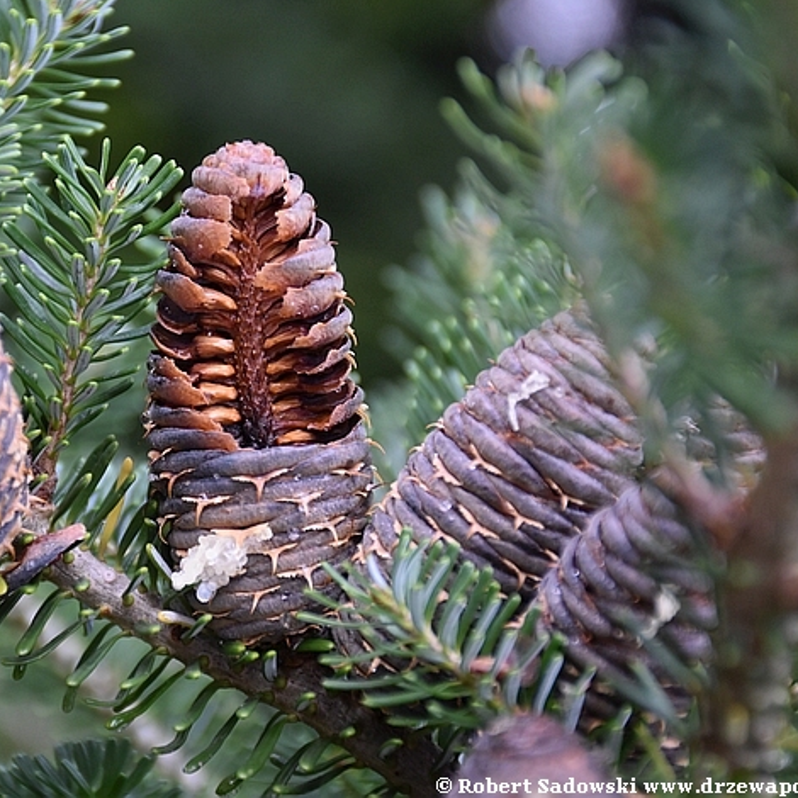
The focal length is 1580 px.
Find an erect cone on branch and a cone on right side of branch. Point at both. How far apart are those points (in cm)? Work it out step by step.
Erect cone on branch: at (255, 399), depth ~ 20.2 cm
Cone on right side of branch: at (518, 457), depth ~ 19.5 cm
Difference across the image ~ 3.3 cm
Depth difference = 20.2 - 19.5 = 0.7 cm
Total distance = sqrt(difference across the image**2 + depth difference**2) = sqrt(3.3**2 + 0.7**2) = 3.4 cm
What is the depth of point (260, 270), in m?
0.20
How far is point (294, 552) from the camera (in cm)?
19.9
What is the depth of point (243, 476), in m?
0.20
